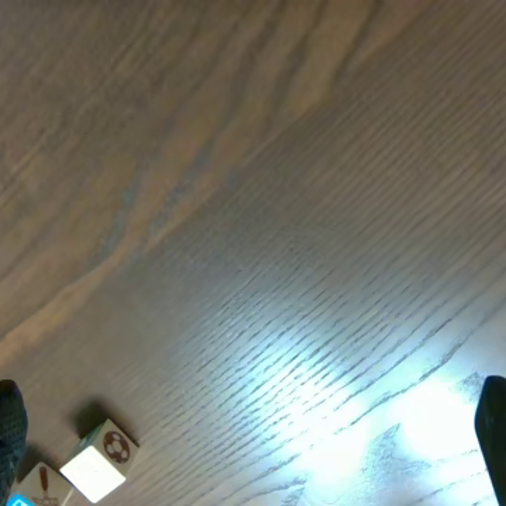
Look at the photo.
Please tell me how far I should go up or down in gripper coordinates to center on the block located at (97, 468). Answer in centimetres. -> 16.2 centimetres down
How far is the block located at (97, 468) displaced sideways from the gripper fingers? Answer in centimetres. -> 8.8 centimetres left
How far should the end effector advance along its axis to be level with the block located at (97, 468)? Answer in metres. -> 0.122 metres
